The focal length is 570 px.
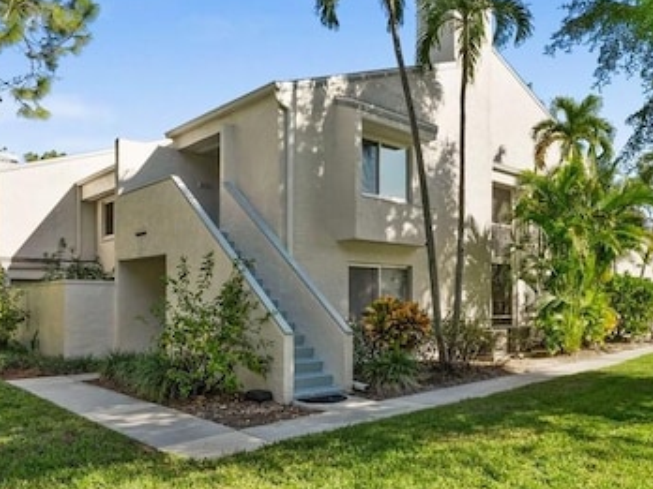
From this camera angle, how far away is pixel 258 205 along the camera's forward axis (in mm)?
13517

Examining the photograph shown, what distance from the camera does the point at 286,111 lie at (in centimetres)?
1296

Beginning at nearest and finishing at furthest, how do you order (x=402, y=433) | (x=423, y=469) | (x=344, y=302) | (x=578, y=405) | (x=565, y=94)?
(x=423, y=469) < (x=402, y=433) < (x=578, y=405) < (x=344, y=302) < (x=565, y=94)

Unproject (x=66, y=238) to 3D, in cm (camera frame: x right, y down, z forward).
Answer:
(-880, -9, 2087)

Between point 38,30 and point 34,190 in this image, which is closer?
point 38,30

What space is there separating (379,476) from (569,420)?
12.3 ft

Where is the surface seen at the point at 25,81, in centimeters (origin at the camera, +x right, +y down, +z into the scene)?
(-734, -394, 1556)

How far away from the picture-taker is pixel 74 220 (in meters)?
21.1

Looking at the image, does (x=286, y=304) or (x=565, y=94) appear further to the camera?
(x=565, y=94)

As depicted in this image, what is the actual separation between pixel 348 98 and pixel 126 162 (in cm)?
702

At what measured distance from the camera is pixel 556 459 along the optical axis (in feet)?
19.9

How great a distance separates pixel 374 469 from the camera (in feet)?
19.7

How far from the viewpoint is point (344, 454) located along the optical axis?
6.63 metres

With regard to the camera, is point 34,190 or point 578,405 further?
point 34,190

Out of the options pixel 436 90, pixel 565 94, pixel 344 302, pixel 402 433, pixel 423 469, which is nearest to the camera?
pixel 423 469

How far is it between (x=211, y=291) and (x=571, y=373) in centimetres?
838

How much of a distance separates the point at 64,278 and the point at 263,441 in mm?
12191

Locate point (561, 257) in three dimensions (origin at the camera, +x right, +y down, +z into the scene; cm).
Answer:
(674, 38, 1584)

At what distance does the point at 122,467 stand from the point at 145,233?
8532 millimetres

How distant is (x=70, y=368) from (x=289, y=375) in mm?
7037

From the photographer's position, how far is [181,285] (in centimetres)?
1243

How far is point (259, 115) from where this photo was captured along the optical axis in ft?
44.4

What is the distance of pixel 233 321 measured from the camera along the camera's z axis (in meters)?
10.5
